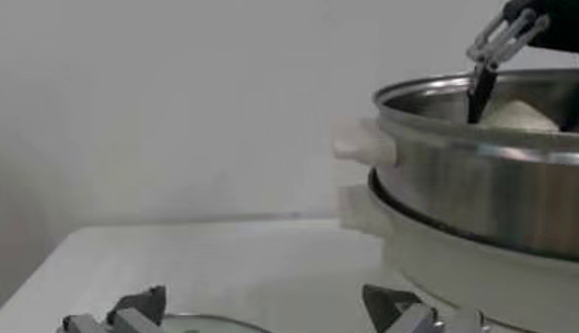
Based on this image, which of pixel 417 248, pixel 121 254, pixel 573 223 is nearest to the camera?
pixel 573 223

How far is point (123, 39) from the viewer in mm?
664

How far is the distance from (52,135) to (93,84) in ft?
0.335

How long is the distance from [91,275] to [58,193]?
20.3 centimetres

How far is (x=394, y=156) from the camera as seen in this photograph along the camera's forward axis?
0.370 m

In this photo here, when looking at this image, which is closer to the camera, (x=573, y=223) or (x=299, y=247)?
(x=573, y=223)

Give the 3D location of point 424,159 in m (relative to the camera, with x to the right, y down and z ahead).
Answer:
(0.089, -0.005, 0.340)

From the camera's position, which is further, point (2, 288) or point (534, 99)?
point (2, 288)

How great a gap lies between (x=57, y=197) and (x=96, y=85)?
190 mm

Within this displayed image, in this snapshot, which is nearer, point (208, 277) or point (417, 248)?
point (417, 248)

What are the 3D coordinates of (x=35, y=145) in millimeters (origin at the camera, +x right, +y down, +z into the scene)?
(-384, -32, 704)

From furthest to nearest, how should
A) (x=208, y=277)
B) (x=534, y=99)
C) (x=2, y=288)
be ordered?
(x=2, y=288)
(x=208, y=277)
(x=534, y=99)

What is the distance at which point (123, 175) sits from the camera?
72.1cm

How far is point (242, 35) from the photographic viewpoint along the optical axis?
26.29 inches

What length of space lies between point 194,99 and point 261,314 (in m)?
0.328

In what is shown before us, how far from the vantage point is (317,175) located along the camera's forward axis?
0.730 m

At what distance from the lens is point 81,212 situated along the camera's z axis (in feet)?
2.418

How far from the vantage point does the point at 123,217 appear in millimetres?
740

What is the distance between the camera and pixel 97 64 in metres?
0.674

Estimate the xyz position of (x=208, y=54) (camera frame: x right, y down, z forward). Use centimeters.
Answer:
(-11.4, -15.4, 67.4)

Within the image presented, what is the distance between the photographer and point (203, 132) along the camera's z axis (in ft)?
2.315

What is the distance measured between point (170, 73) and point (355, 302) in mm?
394

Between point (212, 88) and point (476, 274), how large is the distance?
1.522 feet
